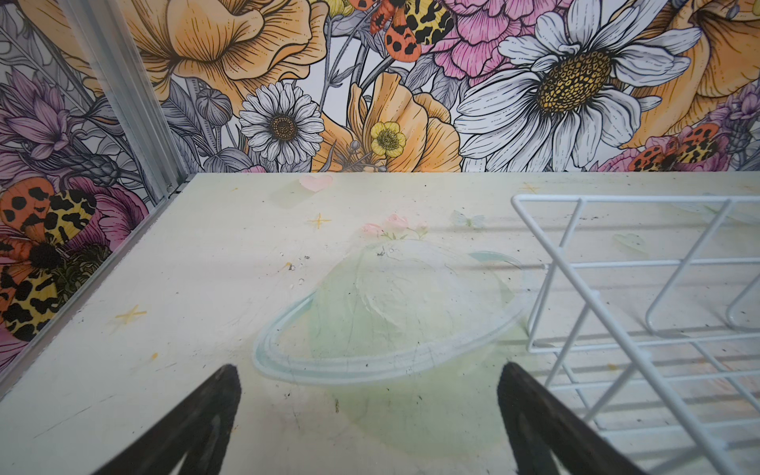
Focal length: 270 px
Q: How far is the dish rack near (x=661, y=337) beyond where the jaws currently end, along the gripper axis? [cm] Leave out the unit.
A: 10.3
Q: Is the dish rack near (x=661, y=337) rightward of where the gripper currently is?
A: Yes.
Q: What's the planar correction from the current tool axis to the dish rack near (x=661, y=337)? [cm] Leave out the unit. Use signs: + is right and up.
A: (25.6, -9.6)
